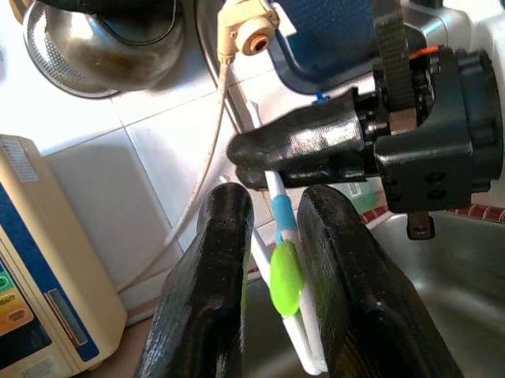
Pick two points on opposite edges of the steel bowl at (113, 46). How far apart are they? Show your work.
Actual span ≈ 16.5 cm
Edges: (57, 49), (182, 44)
Apparent span = sqrt((182 - 57)^2 + (49 - 44)^2) = 125 px
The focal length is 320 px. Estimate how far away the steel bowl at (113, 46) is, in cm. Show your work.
Depth = focal length * actual span / apparent span = 320 * 16.5 / 125 = 42.2 cm
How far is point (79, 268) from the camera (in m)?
0.360
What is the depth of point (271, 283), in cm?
10.6
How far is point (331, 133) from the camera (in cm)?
12.3
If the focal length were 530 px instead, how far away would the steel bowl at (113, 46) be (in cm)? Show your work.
Depth = focal length * actual span / apparent span = 530 * 16.5 / 125 = 70.0 cm
